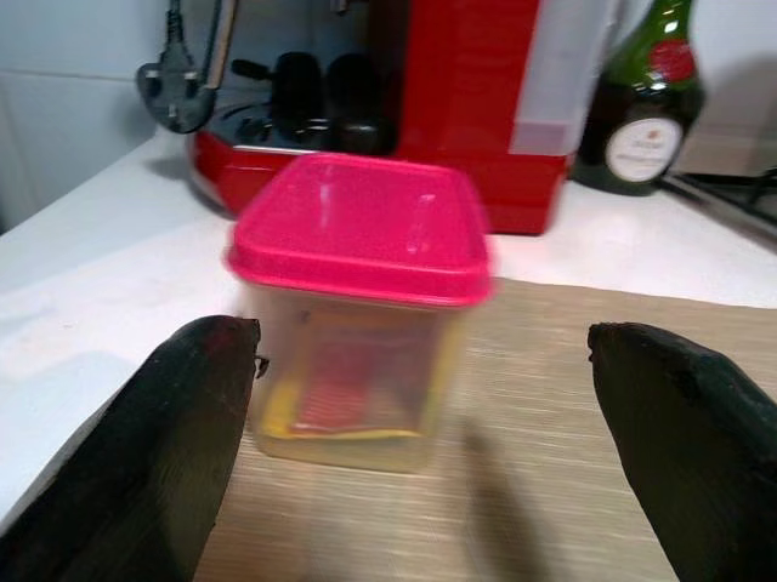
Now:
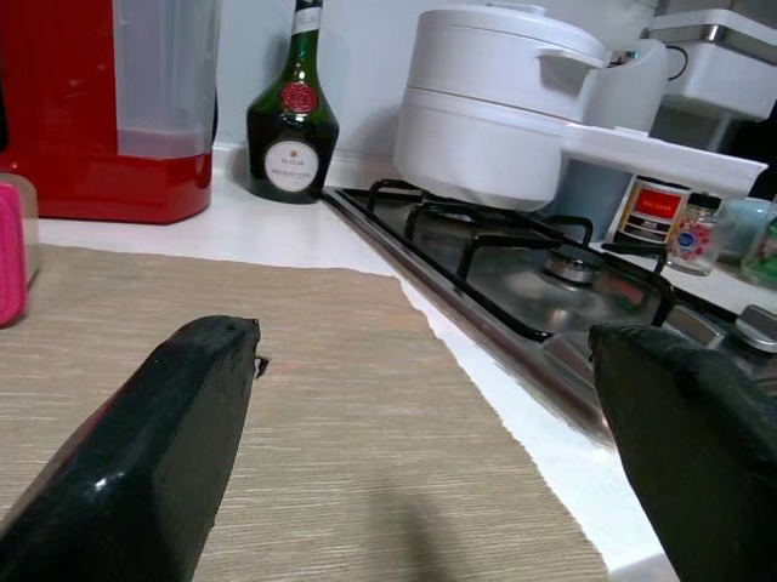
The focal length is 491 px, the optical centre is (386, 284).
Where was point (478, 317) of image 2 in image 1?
out of view
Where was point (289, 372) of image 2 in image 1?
out of view
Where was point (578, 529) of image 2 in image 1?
out of view
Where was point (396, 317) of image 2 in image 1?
out of view
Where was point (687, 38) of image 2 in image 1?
out of view
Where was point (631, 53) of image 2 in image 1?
out of view
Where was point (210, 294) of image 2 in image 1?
hidden
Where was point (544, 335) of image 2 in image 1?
out of view
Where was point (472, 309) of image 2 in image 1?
out of view
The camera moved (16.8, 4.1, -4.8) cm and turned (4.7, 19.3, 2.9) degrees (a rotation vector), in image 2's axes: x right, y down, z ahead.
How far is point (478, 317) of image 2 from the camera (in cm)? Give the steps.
Match in image 1: out of view, so can't triangulate
Depth by eye ~ 32.0 cm
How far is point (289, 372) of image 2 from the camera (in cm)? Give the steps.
Match in image 1: out of view, so can't triangulate
Depth by eye ~ 22.8 cm
